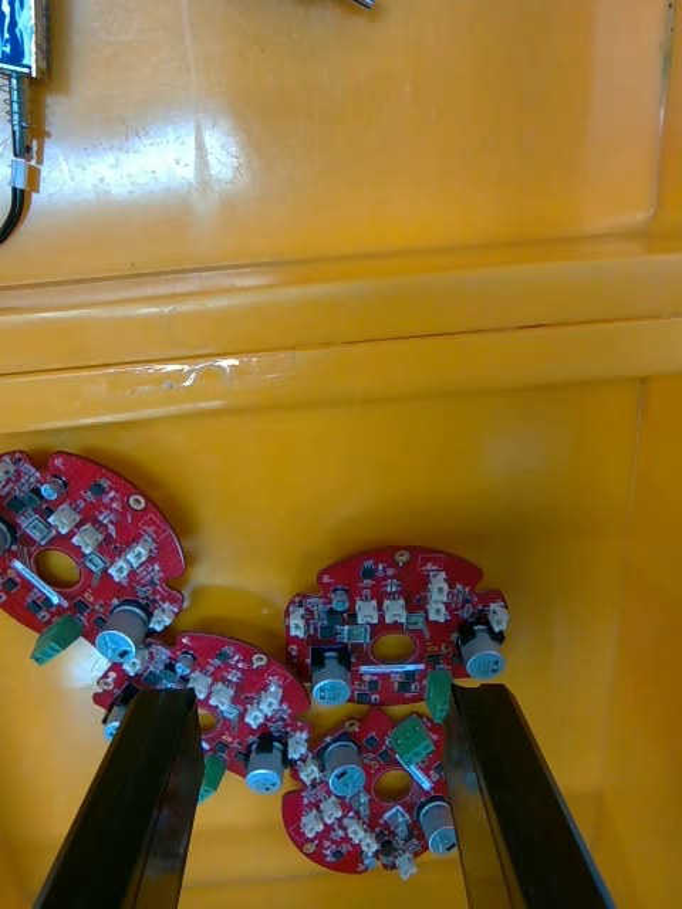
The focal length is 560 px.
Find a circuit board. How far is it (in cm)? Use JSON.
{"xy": [351, 611], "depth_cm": 22.9}
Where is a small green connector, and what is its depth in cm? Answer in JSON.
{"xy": [63, 632], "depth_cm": 22.6}
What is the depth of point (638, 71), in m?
0.180
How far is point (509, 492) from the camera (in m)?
0.225
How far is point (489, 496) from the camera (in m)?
0.226
